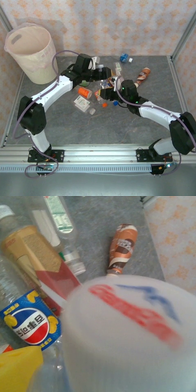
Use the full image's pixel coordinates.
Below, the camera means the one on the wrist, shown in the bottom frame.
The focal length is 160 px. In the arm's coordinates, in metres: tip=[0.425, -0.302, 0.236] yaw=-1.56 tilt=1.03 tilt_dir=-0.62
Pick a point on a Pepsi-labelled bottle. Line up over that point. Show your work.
Pepsi-labelled bottle: at (29, 326)
Going straight down, the gripper lands at: (17, 349)
Offset right in the picture ≈ -0.004 m
Offset up in the picture ≈ 0.030 m
Picture right, in the arm's axes = (cos(yaw), sin(yaw)) = (cos(-1.56), sin(-1.56)) = (0.011, -1.000)
Picture up, in the arm's axes = (-sin(yaw), cos(yaw)) = (1.000, 0.011)
Move = offset right * picture right + offset up * picture up = -0.004 * (0.011, -1.000) + 0.030 * (1.000, 0.011) = (0.030, 0.004) m
Goal = tip + move = (0.425, -0.302) + (0.030, 0.004) = (0.455, -0.298) m
Distance to move = sqrt(0.030^2 + 0.004^2) = 0.030 m
Lined up before moving (within 0.02 m)? 0.030 >= 0.02, so no
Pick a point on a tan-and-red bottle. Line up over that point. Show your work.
Tan-and-red bottle: at (29, 257)
Going straight down, the gripper lands at: (17, 349)
Offset right in the picture ≈ -0.020 m (as if seen from straight overhead; perspective puts the point's pixel right of the landing spot)
Offset up in the picture ≈ 0.126 m
Picture right, in the arm's axes = (cos(yaw), sin(yaw)) = (cos(-1.56), sin(-1.56)) = (0.011, -1.000)
Picture up, in the arm's axes = (-sin(yaw), cos(yaw)) = (1.000, 0.011)
Move = offset right * picture right + offset up * picture up = -0.020 * (0.011, -1.000) + 0.126 * (1.000, 0.011) = (0.126, 0.021) m
Goal = tip + move = (0.425, -0.302) + (0.126, 0.021) = (0.551, -0.281) m
Distance to move = sqrt(0.126^2 + 0.021^2) = 0.128 m
Lined up before moving (within 0.02 m)? 0.128 >= 0.02, so no
